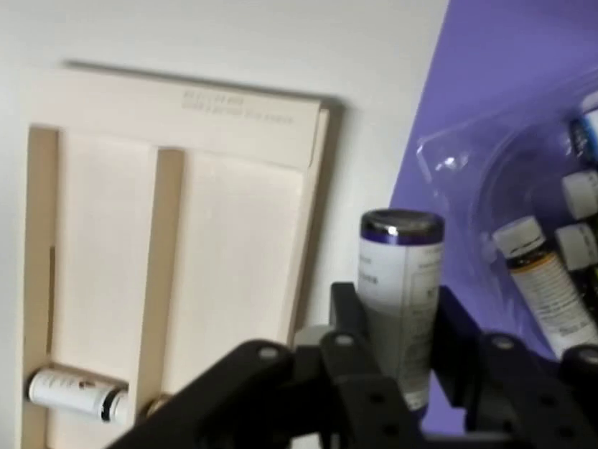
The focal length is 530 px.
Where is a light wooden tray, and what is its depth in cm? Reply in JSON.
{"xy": [172, 162], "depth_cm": 31.5}
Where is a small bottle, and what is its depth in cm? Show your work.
Position in the image: (543, 281)
Endpoints: (525, 300), (568, 276)
Size in pixels = sqrt((568 - 525)^2 + (300 - 276)^2) = 49 px
Actual size ≈ 2.3 cm
Depth = focal length * actual size / size in pixels = 530 * 2.3 / 49 = 24.9 cm
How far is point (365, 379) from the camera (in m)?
0.104
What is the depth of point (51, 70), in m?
0.305
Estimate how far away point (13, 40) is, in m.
0.337
